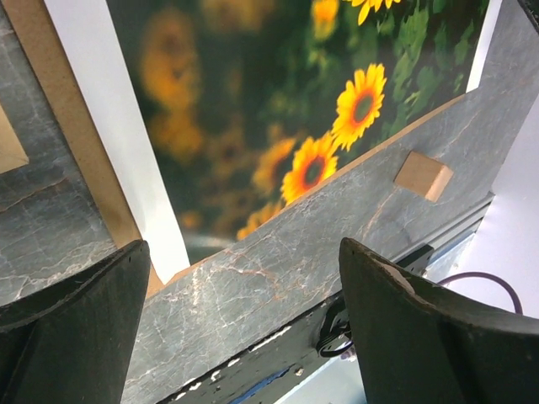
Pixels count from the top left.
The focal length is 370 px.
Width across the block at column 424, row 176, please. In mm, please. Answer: 36
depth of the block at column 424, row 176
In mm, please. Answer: 290
